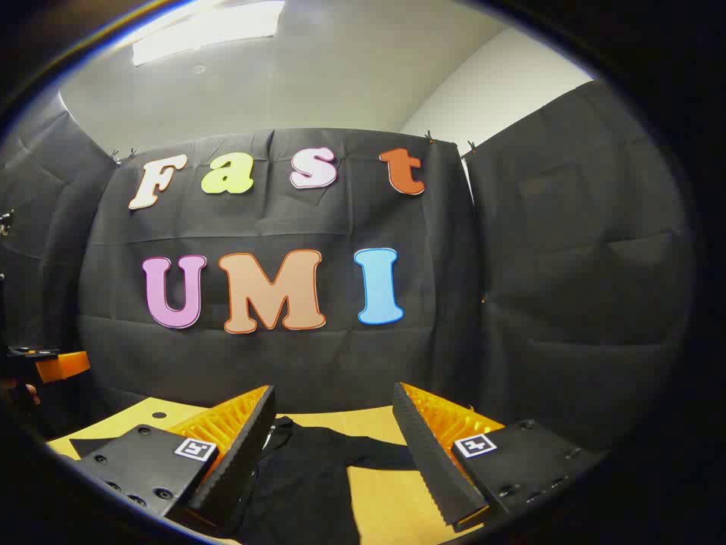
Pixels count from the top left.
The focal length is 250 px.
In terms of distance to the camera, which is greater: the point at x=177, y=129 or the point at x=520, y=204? the point at x=177, y=129
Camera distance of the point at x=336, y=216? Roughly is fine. about 90 centimeters
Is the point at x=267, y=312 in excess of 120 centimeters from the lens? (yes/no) no
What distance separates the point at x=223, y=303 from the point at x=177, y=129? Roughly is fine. about 283 centimeters
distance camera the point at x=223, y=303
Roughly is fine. about 74 centimeters
